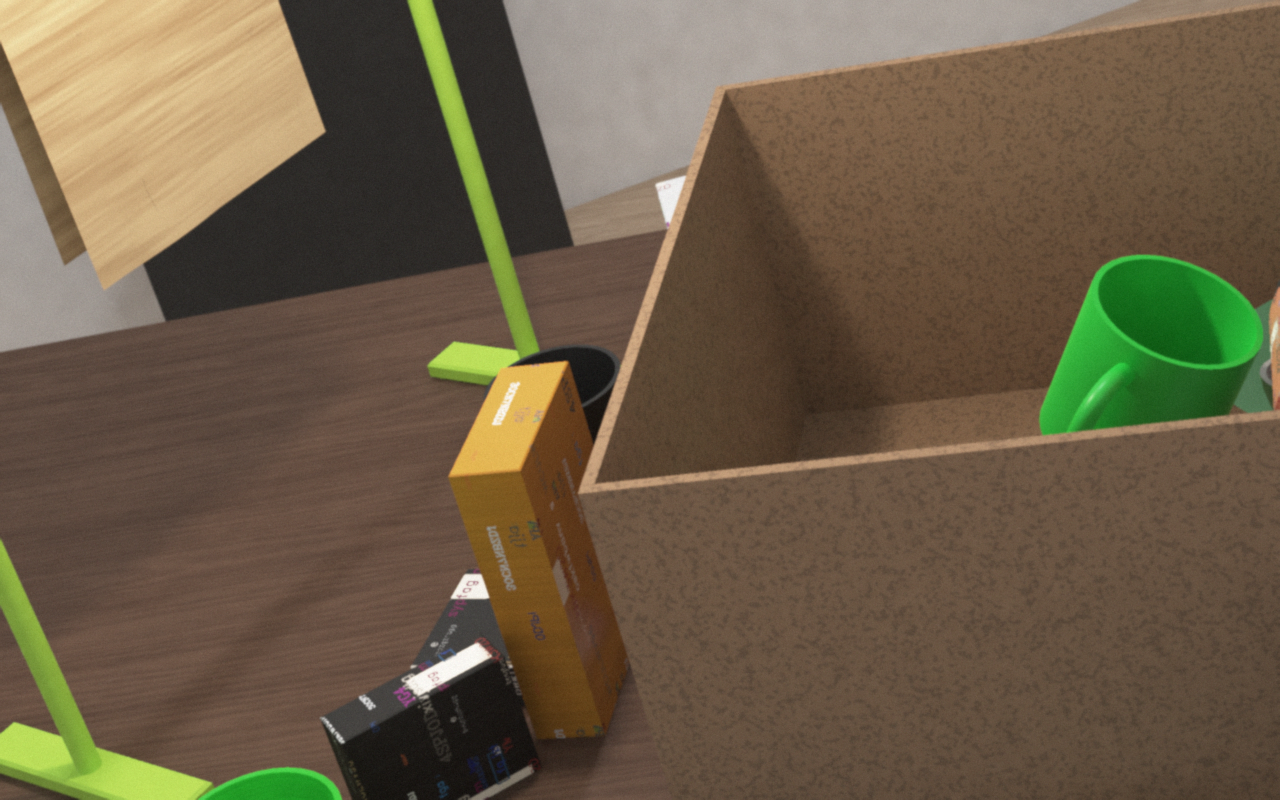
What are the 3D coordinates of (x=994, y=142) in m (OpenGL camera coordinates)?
(0.195, 0.142, -1.341)

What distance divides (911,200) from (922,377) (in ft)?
0.385

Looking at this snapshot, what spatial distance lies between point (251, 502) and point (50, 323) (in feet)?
7.577

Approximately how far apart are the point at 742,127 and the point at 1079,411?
356 millimetres

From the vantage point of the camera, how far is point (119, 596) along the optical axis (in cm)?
148.0

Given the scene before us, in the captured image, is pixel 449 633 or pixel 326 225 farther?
pixel 326 225

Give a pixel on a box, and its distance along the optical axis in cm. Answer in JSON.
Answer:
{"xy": [436, 731], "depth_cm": 119.5}

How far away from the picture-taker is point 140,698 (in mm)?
1379

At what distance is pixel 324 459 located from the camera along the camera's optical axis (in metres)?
1.562

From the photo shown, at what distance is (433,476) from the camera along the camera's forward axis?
1.510 metres

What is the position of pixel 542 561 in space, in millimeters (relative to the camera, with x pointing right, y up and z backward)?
(-48, -79, -1191)

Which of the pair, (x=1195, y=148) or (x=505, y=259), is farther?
(x=505, y=259)

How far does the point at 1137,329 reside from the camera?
1.164 meters

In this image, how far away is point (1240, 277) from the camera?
4.461 ft

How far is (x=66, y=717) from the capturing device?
128.9 centimetres

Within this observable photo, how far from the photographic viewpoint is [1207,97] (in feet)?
4.282

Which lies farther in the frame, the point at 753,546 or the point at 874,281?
the point at 874,281

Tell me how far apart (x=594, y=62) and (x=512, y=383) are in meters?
2.642
